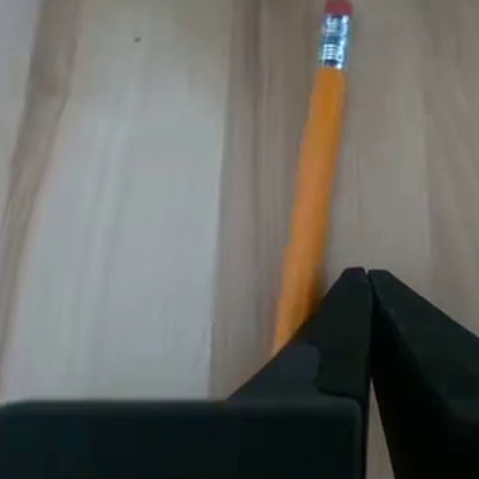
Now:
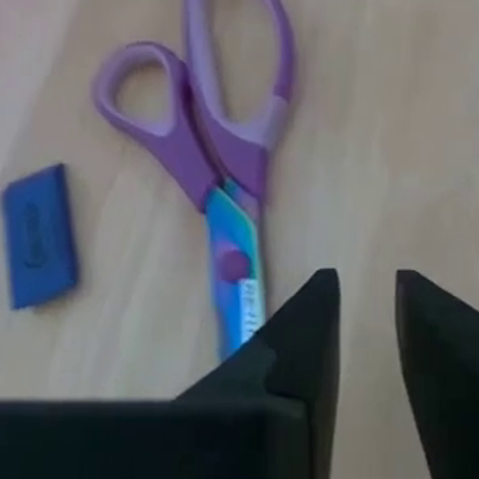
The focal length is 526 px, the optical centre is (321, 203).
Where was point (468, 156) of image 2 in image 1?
out of view
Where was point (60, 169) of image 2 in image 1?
out of view
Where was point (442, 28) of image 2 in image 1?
out of view
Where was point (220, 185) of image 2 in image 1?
out of view
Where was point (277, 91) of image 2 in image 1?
out of view
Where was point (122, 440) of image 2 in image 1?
on the gripper
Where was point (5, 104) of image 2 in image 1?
out of view
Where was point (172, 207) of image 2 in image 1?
out of view
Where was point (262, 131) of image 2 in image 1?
out of view
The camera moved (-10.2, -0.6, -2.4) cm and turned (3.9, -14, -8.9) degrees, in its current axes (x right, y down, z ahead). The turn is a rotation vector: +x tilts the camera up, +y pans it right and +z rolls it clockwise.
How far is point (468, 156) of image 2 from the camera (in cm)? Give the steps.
Match in image 1: out of view, so can't triangulate
Depth ≈ 16.2 cm
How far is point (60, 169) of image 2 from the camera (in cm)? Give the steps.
Match in image 1: out of view, so can't triangulate
Depth ≈ 18.5 cm
